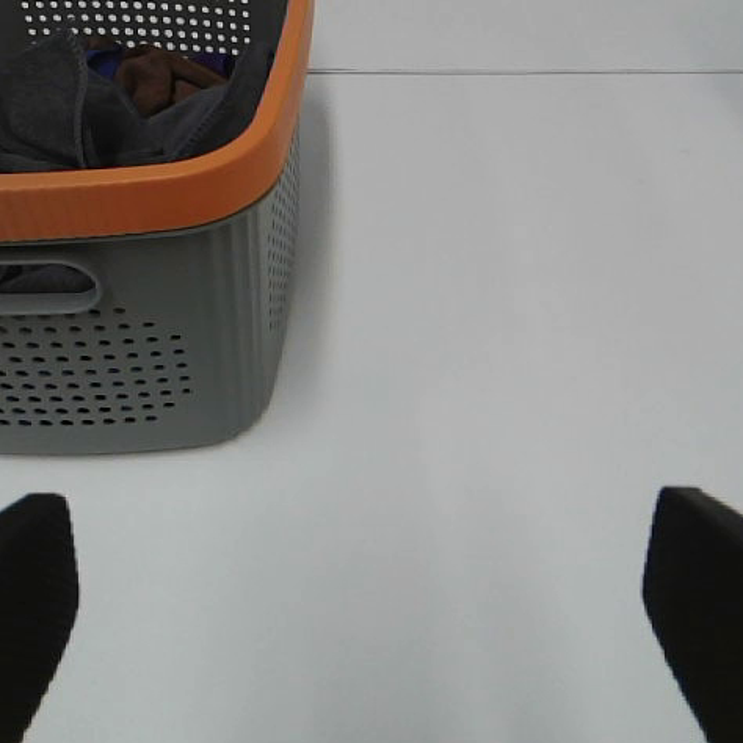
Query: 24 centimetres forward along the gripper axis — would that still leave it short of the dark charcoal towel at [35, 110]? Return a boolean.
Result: true
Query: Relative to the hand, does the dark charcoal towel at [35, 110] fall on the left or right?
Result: In this image, the dark charcoal towel at [35, 110] sits on the gripper's left.
